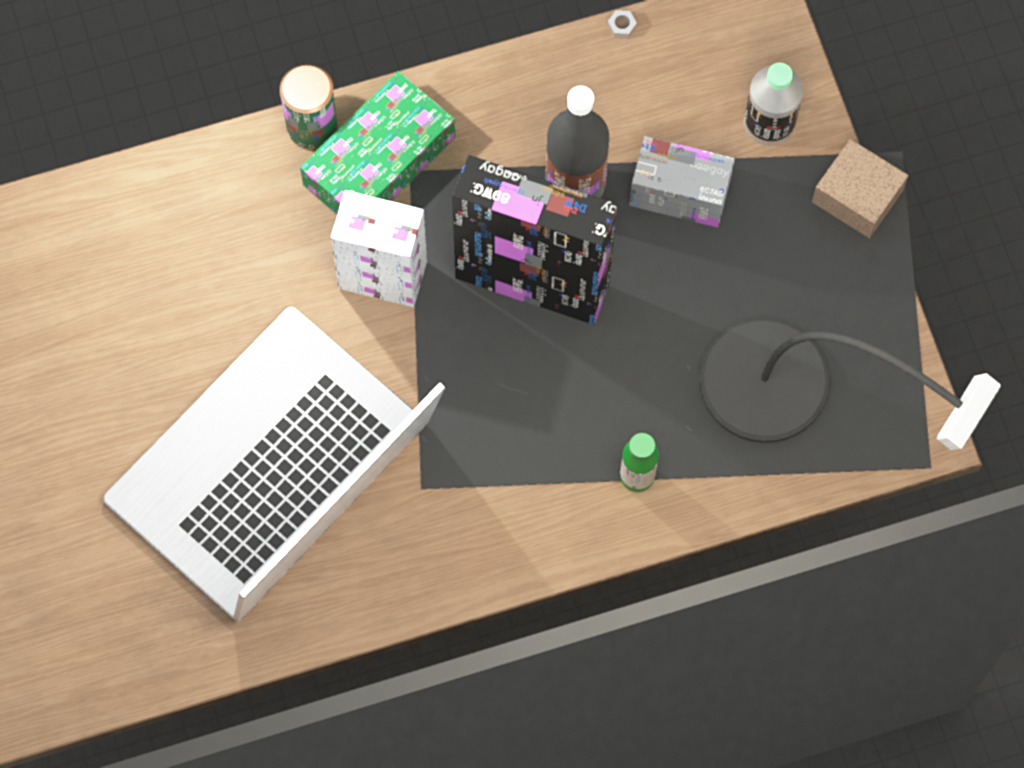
(1) Could you work out the distance between the can at <308, 106> and the nut at <622, 17> in meters? No need to be exact. Leave out the unit.
Solution: 0.4
(2) Work out how far the bottle at <578, 146> is from the spot at <563, 721>. (in meters) No need to be exact. Leave out the unit.
Solution: 0.7
(3) Camera distance of the nut at <622, 17> in meters? No need to be exact. Leave out the unit.
Solution: 3.8
(4) what is distance of the can at <308, 106> to the camera
(in meters) No need to be exact. Leave out the unit.
Solution: 3.7
(5) What's the z-distance of the bottle at <578, 146> from the camera in meters? No need to be exact. Leave out the unit.
Solution: 3.6
(6) distance from camera to the box at <532, 239> in meters? No need to be exact. Leave out the unit.
Solution: 3.5
(7) How far away does the spot at <563, 721> sit from the point where this was shot in meters? No need to be exact. Leave out the unit.
Solution: 3.4
